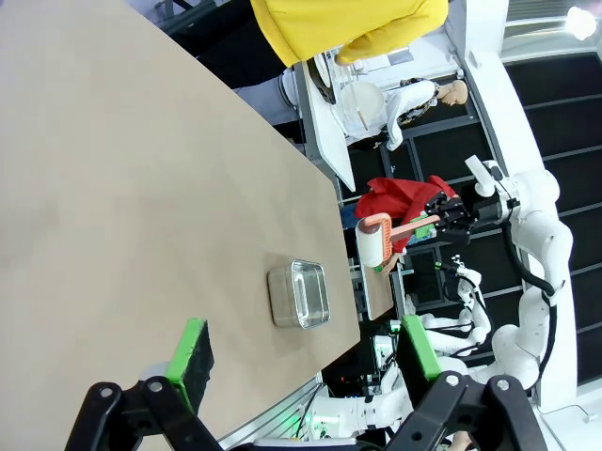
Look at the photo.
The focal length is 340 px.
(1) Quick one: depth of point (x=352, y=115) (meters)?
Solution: Roughly 1.753 m from the viewpoint.
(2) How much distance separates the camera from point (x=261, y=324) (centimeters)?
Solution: Roughly 55.8 cm from the viewpoint.
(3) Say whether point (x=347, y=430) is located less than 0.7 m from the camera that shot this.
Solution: Nope
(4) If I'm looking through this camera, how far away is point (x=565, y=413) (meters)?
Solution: I'd estimate 3.006 m.
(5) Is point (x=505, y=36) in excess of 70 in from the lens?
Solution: Yep
